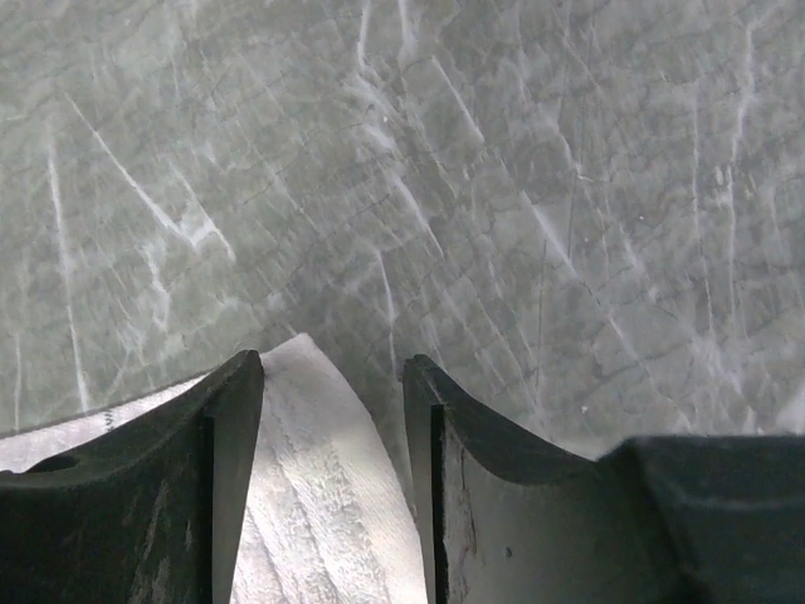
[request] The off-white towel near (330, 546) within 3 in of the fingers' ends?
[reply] yes
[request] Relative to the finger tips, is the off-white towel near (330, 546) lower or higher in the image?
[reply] lower
